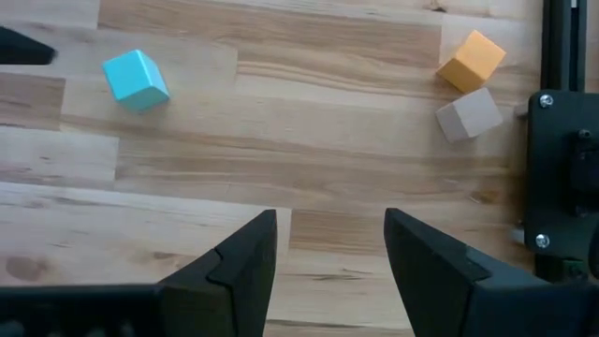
1. Does the teal cube lie on the left-hand or right-hand side of the gripper?
Left!
2. The orange block located at column 472, row 59 closer than 13 cm to the fingertips? (Y/N)
N
3. What's the range from the camera to the tan block located at column 469, row 114?
22.6 cm.
4. Which way should the end effector shift to line up with the tan block located at column 469, row 114, left or right?
Right, as far as I can tell.
